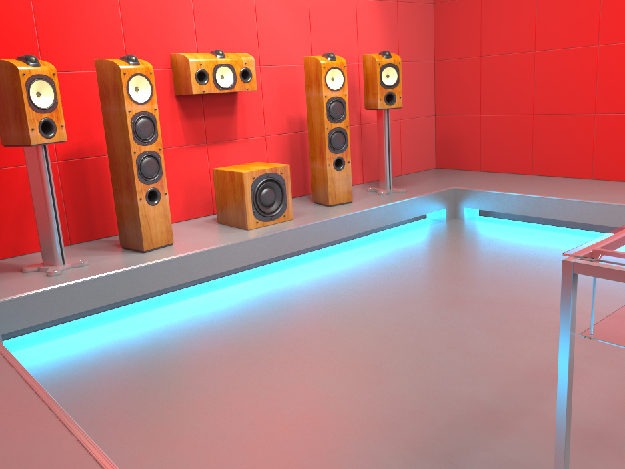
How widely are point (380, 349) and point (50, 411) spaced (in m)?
1.31

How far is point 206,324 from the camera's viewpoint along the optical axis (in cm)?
284

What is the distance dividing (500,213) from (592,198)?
2.55 ft

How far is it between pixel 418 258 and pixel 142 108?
1856mm

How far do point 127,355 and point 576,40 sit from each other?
394 centimetres

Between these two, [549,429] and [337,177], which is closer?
[549,429]

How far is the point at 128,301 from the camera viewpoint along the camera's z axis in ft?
10.5

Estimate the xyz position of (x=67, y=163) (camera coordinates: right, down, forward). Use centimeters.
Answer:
(-143, -41, 345)

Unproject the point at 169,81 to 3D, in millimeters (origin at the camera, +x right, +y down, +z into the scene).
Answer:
(-923, -983, 3790)

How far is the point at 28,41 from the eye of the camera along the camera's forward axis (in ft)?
10.6

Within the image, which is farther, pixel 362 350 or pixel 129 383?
pixel 362 350

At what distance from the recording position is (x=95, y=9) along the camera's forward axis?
11.2ft

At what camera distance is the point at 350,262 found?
370cm

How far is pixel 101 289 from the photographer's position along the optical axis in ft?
9.42

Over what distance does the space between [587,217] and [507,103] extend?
151 centimetres

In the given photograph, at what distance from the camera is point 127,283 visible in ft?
9.70

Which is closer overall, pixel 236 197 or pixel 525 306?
pixel 525 306

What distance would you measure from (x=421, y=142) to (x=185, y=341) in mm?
3541

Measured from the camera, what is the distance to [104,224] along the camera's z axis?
365 centimetres

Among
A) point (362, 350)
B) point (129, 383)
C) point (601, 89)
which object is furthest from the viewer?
point (601, 89)

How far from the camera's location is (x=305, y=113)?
456cm

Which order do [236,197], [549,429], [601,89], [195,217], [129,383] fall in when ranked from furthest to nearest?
[601,89], [195,217], [236,197], [129,383], [549,429]

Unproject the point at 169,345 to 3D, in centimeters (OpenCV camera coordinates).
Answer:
(-64, 49, 263)
